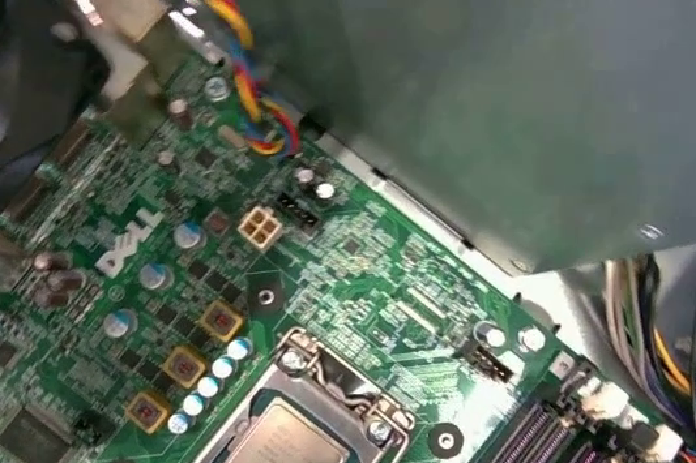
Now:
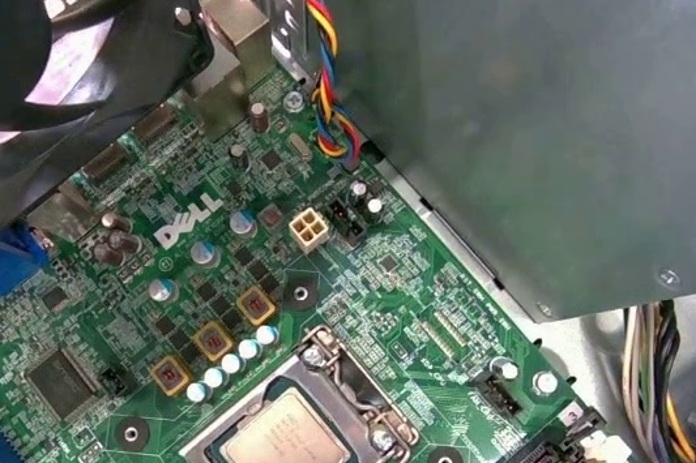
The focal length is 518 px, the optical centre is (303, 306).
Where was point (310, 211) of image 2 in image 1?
[257, 210]
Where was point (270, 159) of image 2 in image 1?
[204, 158]
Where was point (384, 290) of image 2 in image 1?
[352, 275]
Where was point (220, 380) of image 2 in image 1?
[200, 406]
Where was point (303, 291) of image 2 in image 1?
[268, 294]
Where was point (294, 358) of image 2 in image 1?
[272, 366]
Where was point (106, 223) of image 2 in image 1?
[40, 265]
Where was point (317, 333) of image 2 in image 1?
[292, 336]
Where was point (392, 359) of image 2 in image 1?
[373, 346]
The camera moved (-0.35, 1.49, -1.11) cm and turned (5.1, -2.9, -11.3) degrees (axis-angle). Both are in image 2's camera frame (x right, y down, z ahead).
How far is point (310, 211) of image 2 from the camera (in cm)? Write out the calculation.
In image 1: (257, 210)
Lens distortion: small
Corrected for the turn = (257, 210) rotated by (-5.1, 2.9, 11.3) degrees = (298, 252)
Shift in y = 252 − 211 = 41 px
Pixels from centre = 252 − 306 = -54 px
Depth = (focal length × move down − pixels from centre × move ahead) / shift = (518 × 1.49 − (-54) × (-1.11)) / 41 = (771.82 − 59.94) / 41 = 711.88 / 41 = 17.4 cm
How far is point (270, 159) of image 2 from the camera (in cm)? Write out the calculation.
In image 1: (204, 158)
Lens distortion: small
Corrected for the turn = (204, 158) rotated by (-5.1, 2.9, 11.3) degrees = (258, 194)
Shift in y = 194 − 159 = 35 px
Pixels from centre = 194 − 306 = -112 px
Depth = (focal length × move down − pixels from centre × move ahead) / shift = (518 × 1.49 − (-112) × (-1.11)) / 35 = (771.82 − 124.32) / 35 = 647.5 / 35 = 18.5 cm
